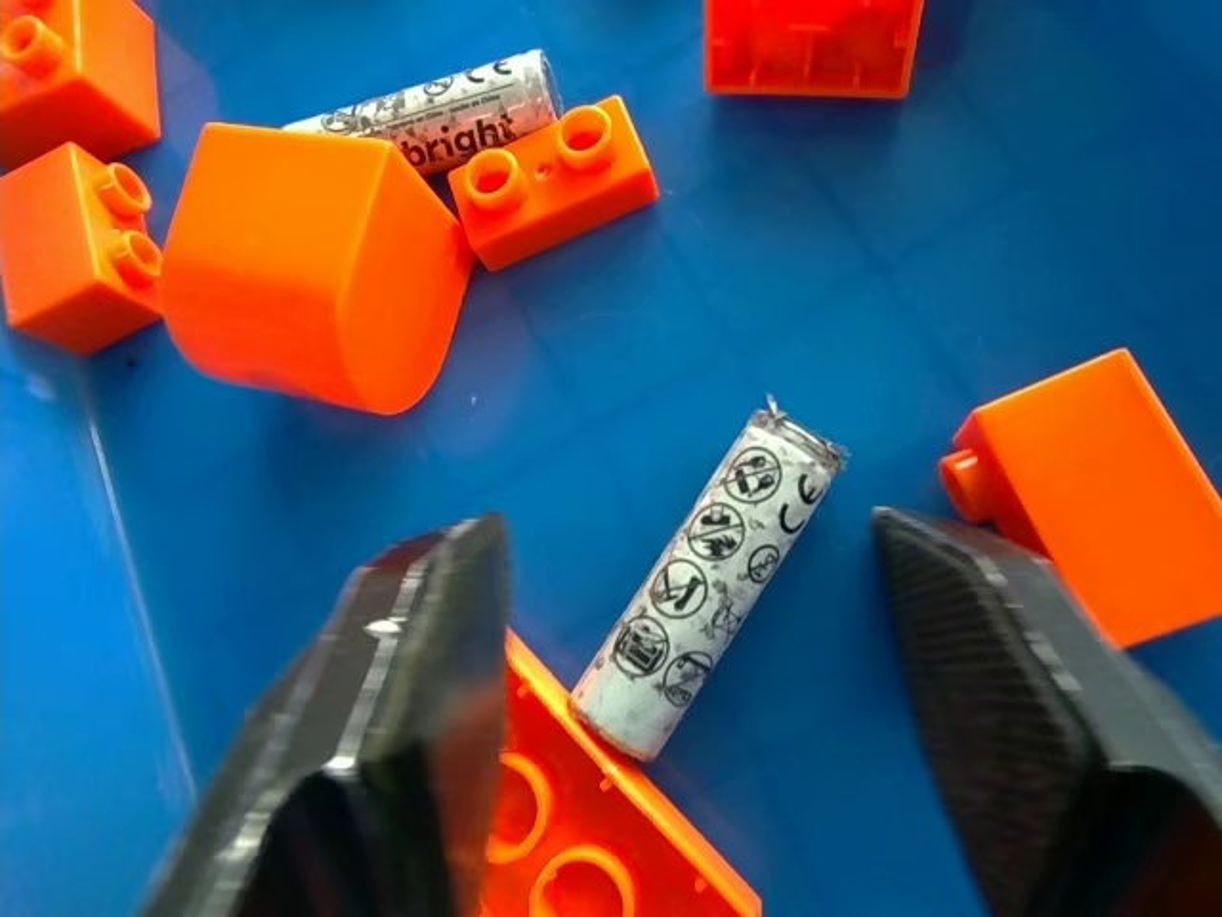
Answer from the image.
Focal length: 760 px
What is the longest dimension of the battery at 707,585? Around 4.7 cm.
